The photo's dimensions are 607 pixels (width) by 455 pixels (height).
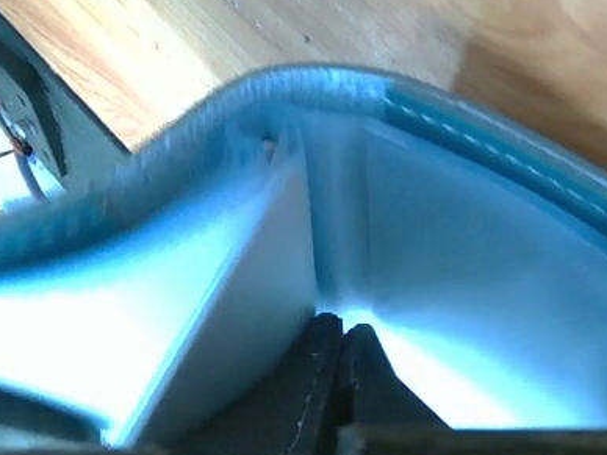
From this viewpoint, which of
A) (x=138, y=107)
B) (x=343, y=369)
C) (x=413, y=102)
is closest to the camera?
(x=413, y=102)

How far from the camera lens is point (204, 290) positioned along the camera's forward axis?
0.094 meters

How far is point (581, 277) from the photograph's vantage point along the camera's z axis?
84 millimetres

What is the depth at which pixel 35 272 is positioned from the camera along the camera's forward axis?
0.086 meters

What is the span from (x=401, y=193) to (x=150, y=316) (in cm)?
3.9

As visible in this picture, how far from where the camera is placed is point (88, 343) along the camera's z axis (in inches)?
3.89

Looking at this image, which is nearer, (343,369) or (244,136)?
(244,136)

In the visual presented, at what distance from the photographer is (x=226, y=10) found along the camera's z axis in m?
0.141

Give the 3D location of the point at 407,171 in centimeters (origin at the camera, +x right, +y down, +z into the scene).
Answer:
(1.5, -0.8, 9.2)

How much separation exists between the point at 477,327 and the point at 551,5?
0.049 m

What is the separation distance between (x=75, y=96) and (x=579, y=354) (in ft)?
0.792

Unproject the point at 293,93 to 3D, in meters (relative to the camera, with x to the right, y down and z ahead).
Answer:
(-0.001, -0.018, 0.090)

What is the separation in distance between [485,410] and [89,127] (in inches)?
8.55

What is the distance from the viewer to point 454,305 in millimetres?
103

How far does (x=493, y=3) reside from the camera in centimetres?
8.5

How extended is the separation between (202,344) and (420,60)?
5.3 cm

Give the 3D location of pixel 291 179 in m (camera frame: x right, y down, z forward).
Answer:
(-0.001, -0.007, 0.094)

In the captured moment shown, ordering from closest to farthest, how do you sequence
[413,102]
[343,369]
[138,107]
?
[413,102]
[343,369]
[138,107]

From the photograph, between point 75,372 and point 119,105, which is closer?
point 75,372

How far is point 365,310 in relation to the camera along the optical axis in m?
0.118

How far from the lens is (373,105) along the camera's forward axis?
3.54 inches

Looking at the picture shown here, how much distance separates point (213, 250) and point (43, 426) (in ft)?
0.153

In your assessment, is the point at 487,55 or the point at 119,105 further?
the point at 119,105
